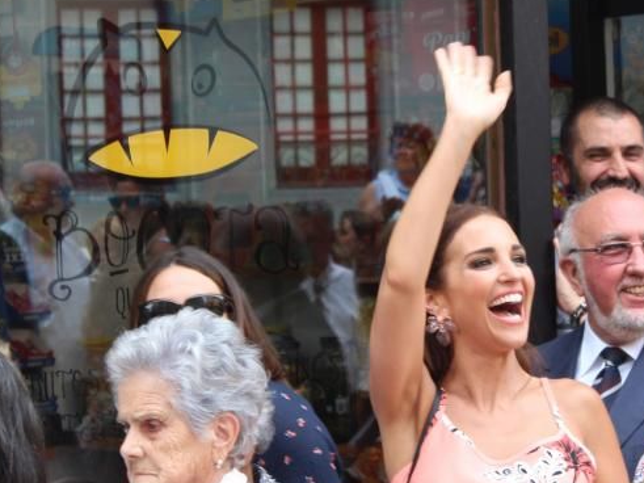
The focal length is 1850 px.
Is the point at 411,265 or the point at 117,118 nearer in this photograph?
the point at 411,265

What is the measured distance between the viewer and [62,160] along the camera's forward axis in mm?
5782

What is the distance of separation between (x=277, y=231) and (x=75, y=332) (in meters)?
0.75

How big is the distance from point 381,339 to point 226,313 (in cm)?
67

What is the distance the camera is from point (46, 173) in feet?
18.9

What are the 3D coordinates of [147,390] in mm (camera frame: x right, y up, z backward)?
(-343, -294, -3673)

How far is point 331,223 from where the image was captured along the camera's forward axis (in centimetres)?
616

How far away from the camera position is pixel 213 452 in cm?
368

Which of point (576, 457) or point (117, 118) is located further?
point (117, 118)

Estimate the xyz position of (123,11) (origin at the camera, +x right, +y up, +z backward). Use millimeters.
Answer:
(-618, 720, -5815)

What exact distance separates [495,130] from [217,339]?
2116 mm

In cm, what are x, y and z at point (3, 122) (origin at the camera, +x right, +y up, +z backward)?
(-97, 36, -570)

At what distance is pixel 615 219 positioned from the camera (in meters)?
4.88

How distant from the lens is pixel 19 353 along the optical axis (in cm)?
569

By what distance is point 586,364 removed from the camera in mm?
4822

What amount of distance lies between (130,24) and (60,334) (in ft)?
3.24

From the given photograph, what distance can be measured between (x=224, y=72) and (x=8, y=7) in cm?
69

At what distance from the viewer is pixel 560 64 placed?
7302 millimetres

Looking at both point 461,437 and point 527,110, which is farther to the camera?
point 527,110

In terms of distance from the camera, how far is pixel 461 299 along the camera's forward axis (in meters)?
4.04

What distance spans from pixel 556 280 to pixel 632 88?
82.8 inches
